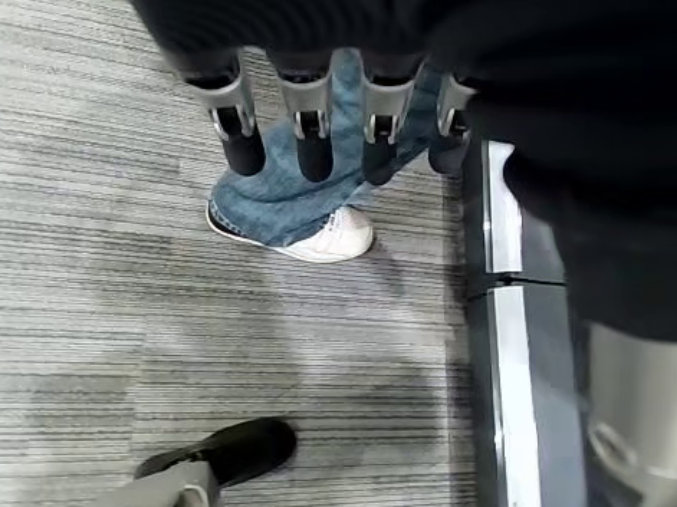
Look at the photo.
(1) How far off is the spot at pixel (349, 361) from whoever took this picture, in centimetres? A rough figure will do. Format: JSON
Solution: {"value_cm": 63}
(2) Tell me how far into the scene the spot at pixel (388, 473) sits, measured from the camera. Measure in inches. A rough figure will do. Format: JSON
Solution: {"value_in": 24}
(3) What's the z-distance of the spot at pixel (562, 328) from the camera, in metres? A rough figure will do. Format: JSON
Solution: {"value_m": 0.55}
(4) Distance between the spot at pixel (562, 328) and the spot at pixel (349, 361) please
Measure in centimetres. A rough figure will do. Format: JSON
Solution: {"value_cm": 29}
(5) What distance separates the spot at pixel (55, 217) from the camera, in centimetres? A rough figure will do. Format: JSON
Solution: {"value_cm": 60}
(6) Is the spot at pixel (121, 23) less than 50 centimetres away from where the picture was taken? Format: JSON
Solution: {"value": false}
